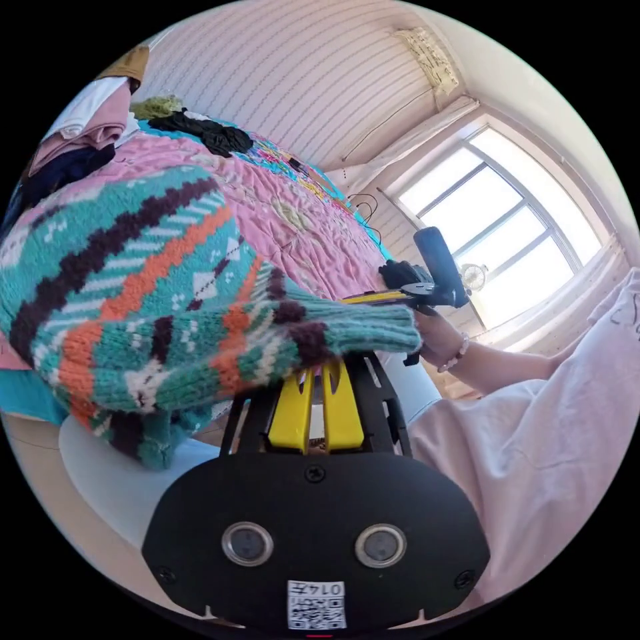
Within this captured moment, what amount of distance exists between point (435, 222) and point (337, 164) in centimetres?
125.3

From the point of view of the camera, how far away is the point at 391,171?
163.3 centimetres

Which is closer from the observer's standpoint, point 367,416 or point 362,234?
point 367,416

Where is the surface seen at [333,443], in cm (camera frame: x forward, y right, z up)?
(6.0, 0.4, -4.2)

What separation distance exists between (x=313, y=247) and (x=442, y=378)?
5.270 feet

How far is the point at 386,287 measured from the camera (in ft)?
2.619

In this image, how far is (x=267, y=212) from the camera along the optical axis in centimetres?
47.0

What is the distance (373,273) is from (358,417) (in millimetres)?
780

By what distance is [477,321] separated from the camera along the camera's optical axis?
1343 mm

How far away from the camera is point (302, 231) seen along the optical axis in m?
0.545

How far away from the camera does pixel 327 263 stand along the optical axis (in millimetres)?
547

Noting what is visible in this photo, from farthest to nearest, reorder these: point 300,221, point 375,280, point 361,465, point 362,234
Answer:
point 362,234 > point 375,280 > point 300,221 > point 361,465

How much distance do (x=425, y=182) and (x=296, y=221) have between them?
2.102m

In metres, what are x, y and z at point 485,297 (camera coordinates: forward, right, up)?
(1.363, 1.532, 0.281)

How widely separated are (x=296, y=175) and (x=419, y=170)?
1664mm

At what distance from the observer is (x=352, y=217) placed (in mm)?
1175

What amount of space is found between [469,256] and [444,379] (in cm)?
123.7

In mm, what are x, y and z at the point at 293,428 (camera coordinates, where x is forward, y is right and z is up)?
(65, -11, -38)

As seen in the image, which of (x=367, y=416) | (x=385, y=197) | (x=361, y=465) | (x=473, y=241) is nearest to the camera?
(x=361, y=465)

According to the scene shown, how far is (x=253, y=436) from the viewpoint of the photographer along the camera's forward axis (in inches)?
2.38

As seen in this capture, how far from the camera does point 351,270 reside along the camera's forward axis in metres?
0.630

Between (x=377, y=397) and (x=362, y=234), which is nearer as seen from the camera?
(x=377, y=397)

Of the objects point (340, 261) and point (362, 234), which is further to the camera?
point (362, 234)
